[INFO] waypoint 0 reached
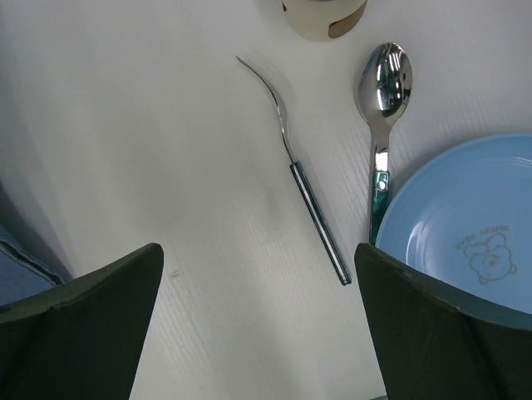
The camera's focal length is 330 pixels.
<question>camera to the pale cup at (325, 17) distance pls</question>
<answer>0.22 m</answer>
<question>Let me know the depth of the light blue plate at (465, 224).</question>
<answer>0.27 m</answer>
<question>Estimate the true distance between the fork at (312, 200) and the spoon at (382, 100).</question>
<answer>0.10 m</answer>
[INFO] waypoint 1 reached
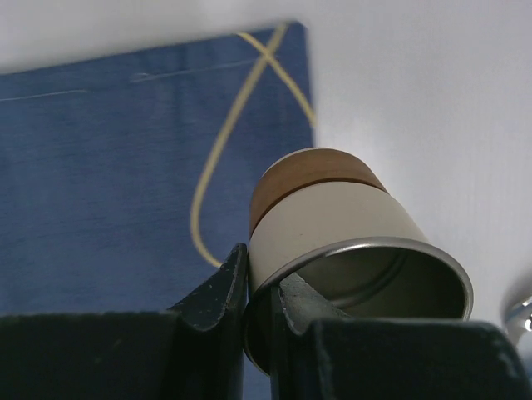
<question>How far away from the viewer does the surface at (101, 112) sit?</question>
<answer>0.24 m</answer>
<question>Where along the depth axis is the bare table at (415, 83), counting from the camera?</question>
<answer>0.23 m</answer>
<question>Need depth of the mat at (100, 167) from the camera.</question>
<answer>0.25 m</answer>
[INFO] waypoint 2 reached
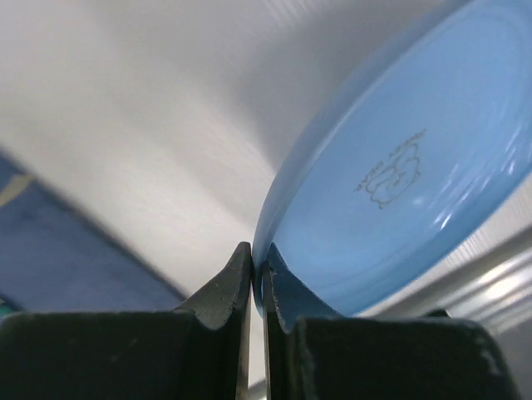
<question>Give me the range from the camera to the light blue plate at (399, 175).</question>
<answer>0.17 m</answer>
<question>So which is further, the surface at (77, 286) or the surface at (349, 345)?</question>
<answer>the surface at (77, 286)</answer>
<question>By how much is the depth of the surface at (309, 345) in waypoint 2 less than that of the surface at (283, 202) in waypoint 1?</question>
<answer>0.09 m</answer>
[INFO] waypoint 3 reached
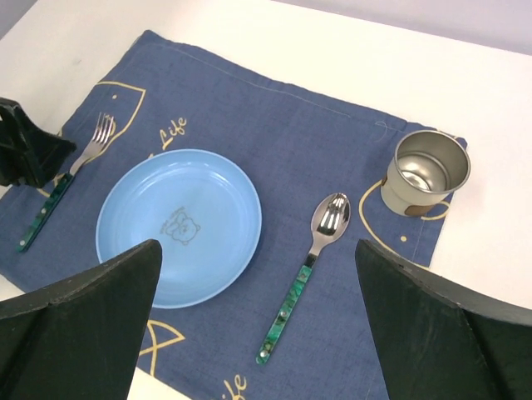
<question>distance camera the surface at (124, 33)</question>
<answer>0.56 m</answer>
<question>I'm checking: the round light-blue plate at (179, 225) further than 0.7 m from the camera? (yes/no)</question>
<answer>no</answer>
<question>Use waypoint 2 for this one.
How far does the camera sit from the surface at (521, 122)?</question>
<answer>0.17 m</answer>
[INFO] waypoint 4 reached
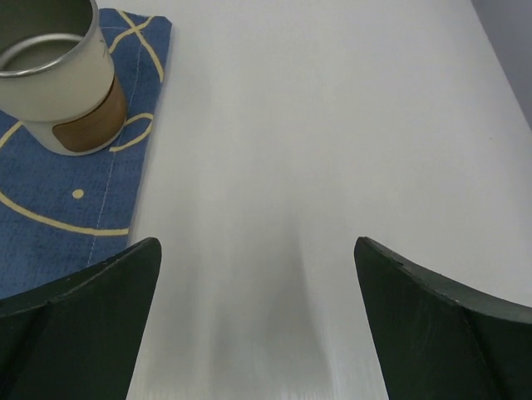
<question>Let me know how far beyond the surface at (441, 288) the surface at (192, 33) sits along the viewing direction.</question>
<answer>0.20 m</answer>
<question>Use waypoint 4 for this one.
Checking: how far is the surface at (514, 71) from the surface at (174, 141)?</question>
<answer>0.36 m</answer>
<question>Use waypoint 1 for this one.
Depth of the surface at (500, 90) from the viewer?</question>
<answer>0.23 m</answer>
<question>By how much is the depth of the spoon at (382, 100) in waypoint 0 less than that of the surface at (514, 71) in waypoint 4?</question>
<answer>0.09 m</answer>
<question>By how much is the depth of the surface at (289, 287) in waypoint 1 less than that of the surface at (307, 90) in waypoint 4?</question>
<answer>0.18 m</answer>
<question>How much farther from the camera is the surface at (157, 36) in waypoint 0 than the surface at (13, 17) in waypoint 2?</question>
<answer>0.09 m</answer>
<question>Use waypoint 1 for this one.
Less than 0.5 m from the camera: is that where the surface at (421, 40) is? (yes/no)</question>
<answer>yes</answer>
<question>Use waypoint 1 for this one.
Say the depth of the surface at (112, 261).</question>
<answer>0.28 m</answer>
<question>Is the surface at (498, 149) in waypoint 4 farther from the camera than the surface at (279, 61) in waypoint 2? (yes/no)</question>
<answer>yes</answer>
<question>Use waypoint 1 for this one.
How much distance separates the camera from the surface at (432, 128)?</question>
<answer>0.24 m</answer>
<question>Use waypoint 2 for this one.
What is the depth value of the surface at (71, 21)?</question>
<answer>0.21 m</answer>
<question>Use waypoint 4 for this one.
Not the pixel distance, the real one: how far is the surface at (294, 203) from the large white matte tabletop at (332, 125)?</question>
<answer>0.08 m</answer>
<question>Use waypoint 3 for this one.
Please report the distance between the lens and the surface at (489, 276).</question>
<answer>0.37 m</answer>
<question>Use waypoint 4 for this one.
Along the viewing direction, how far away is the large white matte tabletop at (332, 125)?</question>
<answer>0.26 m</answer>
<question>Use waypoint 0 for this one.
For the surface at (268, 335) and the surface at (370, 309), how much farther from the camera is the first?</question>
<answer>0.18 m</answer>
